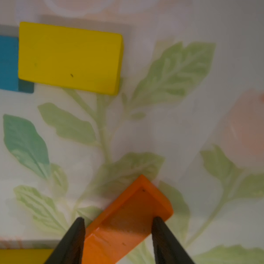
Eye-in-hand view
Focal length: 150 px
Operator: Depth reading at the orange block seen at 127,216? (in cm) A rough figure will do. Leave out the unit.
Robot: 9
